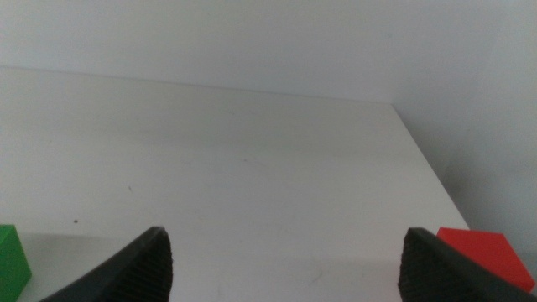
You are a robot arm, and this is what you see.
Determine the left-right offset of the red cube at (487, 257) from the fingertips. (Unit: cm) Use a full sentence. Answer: With respect to the gripper tips, the lateral displacement of the red cube at (487, 257) is 15.1 cm right.
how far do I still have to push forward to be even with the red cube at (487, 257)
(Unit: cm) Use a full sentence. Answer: Ignoring sideways offset, the red cube at (487, 257) is ahead of the fingertips along the tool axis by 13.3 cm.
